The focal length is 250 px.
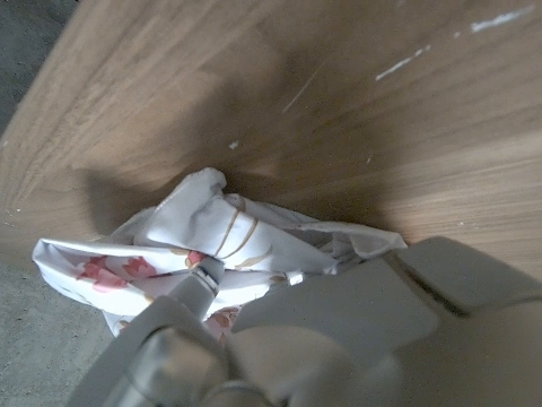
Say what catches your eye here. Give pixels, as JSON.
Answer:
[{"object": "cloth", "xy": [160, 244]}]

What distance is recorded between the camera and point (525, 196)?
0.429ft

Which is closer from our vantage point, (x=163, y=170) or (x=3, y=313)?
(x=163, y=170)

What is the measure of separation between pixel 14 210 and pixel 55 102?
20.2 centimetres

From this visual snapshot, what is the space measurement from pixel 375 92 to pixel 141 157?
13.0 centimetres

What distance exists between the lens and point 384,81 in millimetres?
91

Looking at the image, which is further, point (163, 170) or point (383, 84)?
point (163, 170)

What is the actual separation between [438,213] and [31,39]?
1.121 metres

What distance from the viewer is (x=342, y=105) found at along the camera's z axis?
4.01 inches

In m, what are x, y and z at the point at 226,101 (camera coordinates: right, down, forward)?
(-0.019, -0.040, 0.108)

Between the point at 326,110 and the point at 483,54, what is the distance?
0.051 meters

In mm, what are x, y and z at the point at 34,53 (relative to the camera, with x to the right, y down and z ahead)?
(-711, -412, 772)

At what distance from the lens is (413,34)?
77 mm

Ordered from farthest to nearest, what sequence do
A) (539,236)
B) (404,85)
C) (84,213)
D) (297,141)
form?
1. (84,213)
2. (539,236)
3. (297,141)
4. (404,85)

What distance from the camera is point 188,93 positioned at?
107mm

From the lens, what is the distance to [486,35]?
75 mm

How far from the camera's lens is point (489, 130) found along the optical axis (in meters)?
0.102

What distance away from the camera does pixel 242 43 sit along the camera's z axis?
0.285 feet
